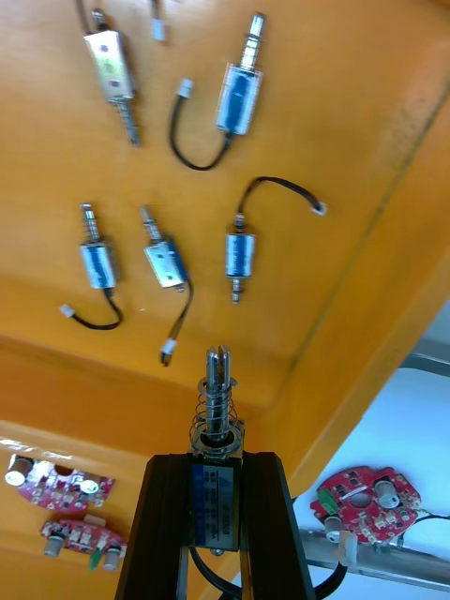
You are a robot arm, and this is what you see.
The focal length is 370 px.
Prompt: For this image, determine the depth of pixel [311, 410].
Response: ~23.2 centimetres.

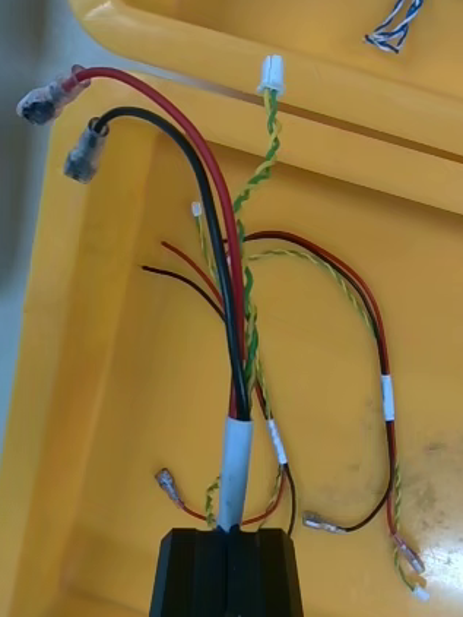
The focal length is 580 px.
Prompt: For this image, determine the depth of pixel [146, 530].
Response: ~31.7 centimetres.

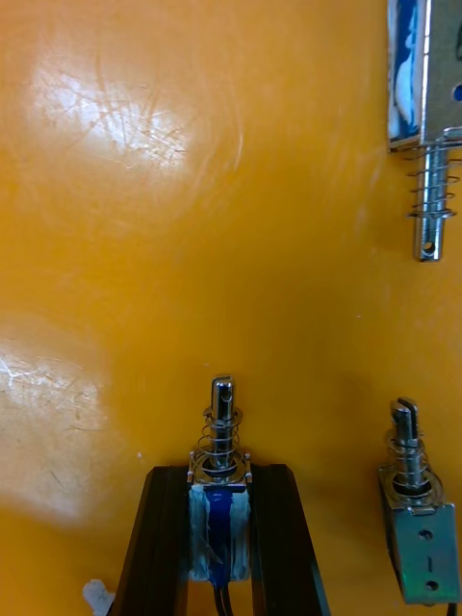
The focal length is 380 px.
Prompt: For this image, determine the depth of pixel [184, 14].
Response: ~7.6 centimetres.

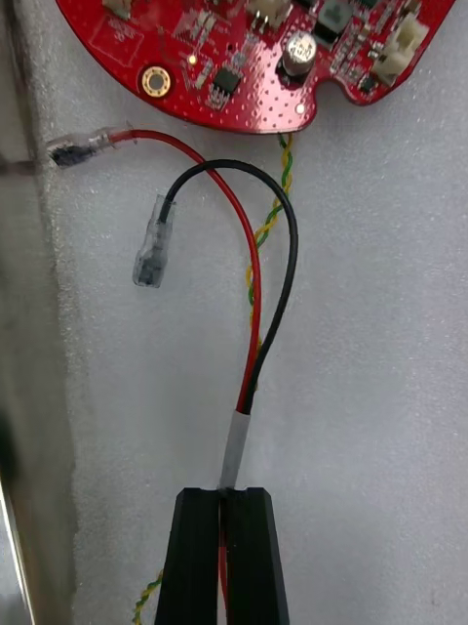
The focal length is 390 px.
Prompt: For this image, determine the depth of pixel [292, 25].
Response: ~7.7 centimetres.

